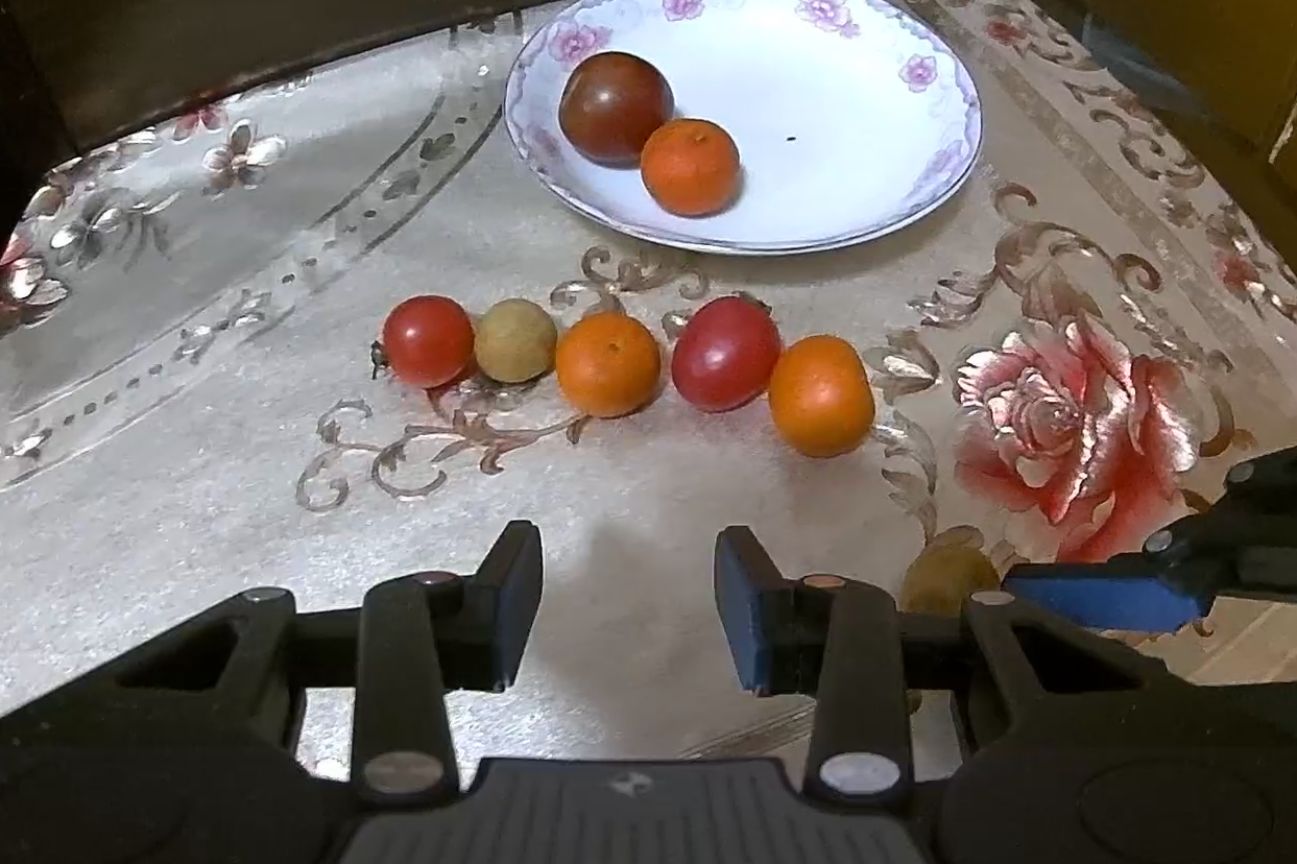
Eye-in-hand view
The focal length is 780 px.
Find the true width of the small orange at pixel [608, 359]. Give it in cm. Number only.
3.0
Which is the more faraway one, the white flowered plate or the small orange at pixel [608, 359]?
white flowered plate
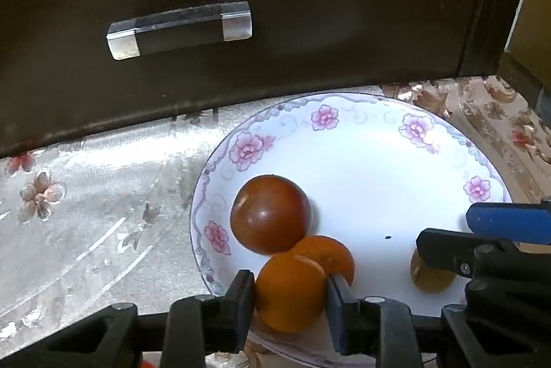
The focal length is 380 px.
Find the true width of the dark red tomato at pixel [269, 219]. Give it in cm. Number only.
3.9
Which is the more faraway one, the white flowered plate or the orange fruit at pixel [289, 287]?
white flowered plate
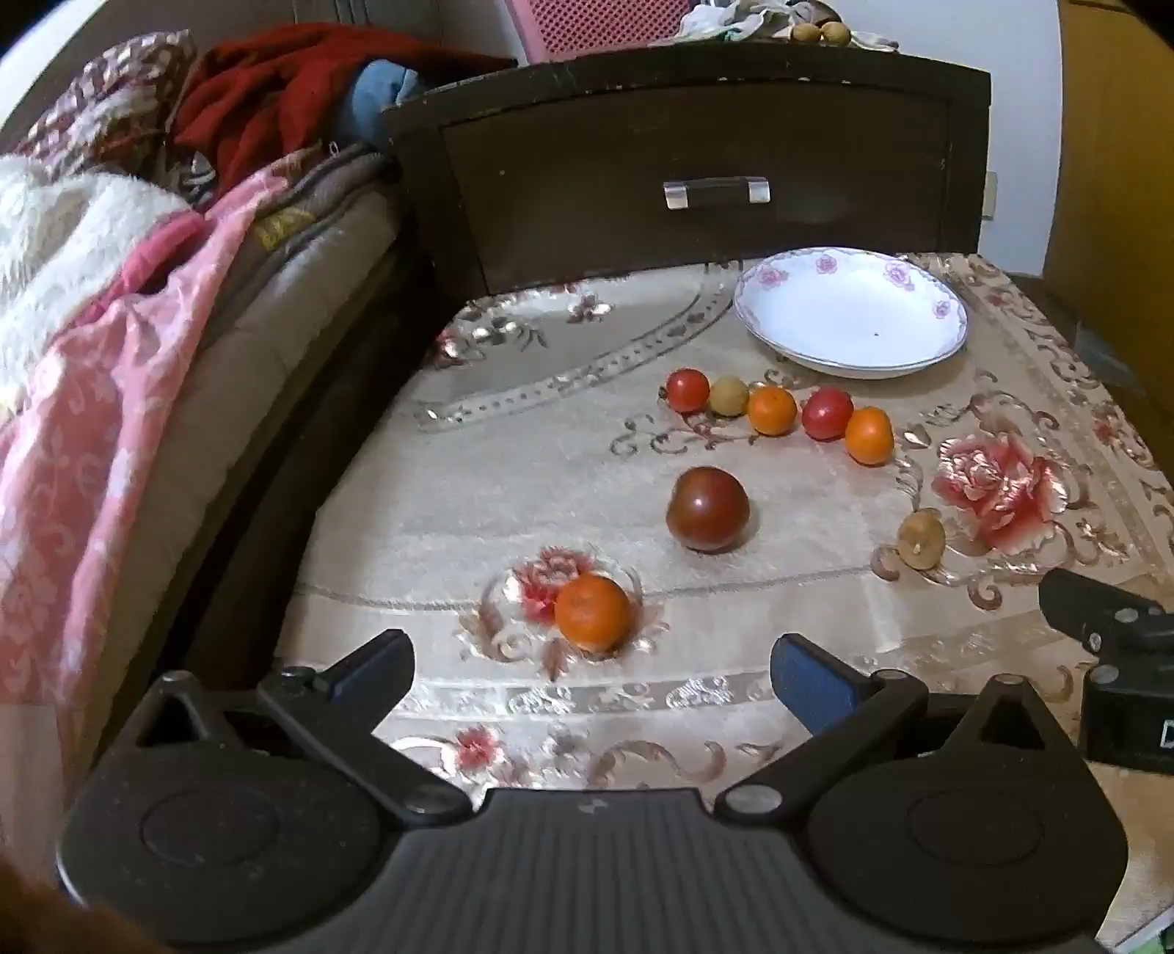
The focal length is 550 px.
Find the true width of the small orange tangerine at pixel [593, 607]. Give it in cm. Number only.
3.6
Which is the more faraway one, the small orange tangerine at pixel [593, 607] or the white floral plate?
white floral plate
